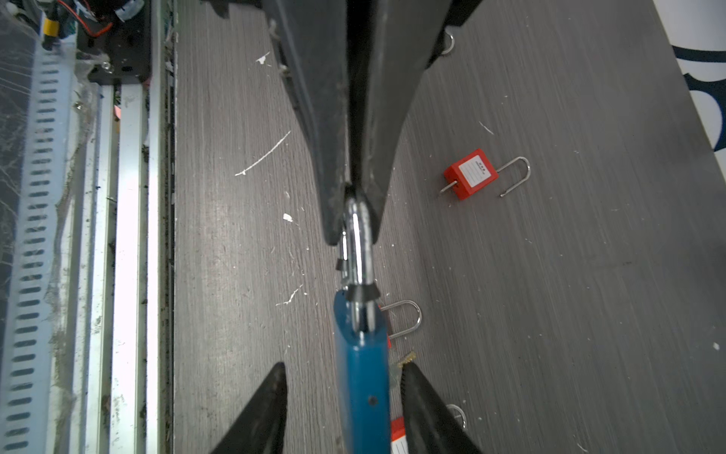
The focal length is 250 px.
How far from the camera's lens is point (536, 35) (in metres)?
0.37

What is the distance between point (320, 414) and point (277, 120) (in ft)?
0.97

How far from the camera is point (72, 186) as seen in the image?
25.9 cm

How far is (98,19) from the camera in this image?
0.28 m

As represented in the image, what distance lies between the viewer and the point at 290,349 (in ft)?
0.83

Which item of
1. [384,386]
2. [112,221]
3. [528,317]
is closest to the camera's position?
[384,386]

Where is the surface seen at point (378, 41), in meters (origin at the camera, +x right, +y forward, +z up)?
(0.008, 0.063, 0.043)

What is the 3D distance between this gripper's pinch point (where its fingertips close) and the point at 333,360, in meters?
0.18

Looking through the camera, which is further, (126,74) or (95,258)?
(126,74)

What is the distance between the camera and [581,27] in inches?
14.89

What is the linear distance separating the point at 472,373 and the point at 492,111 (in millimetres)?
298

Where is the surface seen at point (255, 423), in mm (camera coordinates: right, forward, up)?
(-24, 66, -47)

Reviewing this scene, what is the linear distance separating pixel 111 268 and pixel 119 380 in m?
0.10

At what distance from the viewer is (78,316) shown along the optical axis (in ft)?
0.78

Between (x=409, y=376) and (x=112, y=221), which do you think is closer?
(x=409, y=376)

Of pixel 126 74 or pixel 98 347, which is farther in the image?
pixel 126 74

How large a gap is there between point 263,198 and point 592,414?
0.41 metres

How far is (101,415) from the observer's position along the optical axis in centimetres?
22.8

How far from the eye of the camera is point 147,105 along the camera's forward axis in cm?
29.3

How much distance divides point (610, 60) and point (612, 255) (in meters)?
0.27

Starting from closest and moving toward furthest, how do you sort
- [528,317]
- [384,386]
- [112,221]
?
[384,386] → [112,221] → [528,317]

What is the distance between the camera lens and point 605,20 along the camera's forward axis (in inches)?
15.18

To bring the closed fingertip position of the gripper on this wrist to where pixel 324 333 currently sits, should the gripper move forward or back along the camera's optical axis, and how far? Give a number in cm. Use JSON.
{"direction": "forward", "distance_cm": 16.5}

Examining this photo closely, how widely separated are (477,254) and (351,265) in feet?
0.86

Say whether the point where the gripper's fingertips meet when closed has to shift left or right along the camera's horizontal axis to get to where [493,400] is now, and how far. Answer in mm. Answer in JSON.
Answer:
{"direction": "right", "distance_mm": 153}

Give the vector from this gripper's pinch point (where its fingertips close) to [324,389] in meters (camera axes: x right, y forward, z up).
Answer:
(-0.021, 0.155, -0.096)

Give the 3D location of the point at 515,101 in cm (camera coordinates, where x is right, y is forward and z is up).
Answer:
(22.6, 34.0, 15.9)
